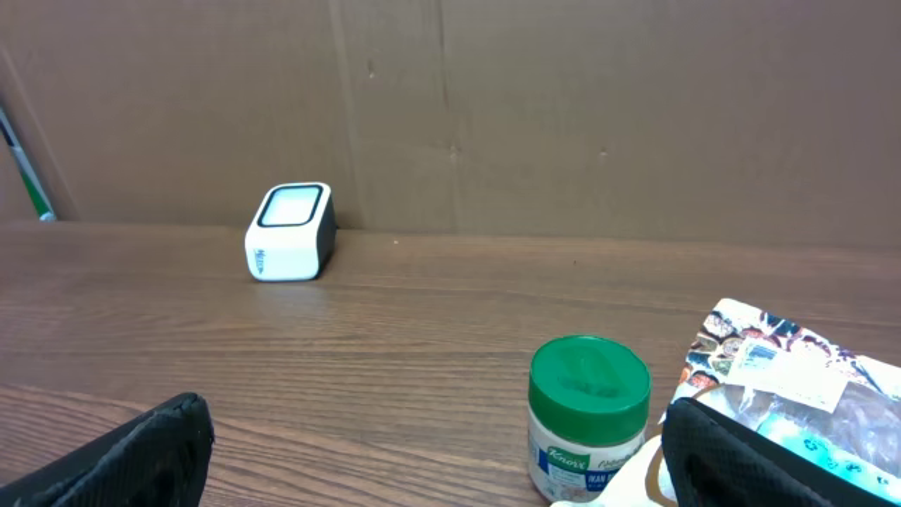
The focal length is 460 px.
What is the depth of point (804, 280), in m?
0.473
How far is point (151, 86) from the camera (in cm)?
69.9
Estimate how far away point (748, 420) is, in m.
0.230
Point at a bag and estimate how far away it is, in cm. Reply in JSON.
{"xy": [789, 369], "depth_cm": 24.3}
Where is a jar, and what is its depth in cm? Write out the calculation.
Location: (587, 420)
Edges: (528, 418), (646, 418)
Apparent size = 646 - 528 = 118 px
Physical size: about 6.1 cm
Distance = focal length * physical size / apparent size = 460 * 6.1 / 118 = 23.8 cm
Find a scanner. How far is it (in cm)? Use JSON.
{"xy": [292, 231], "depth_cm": 54.4}
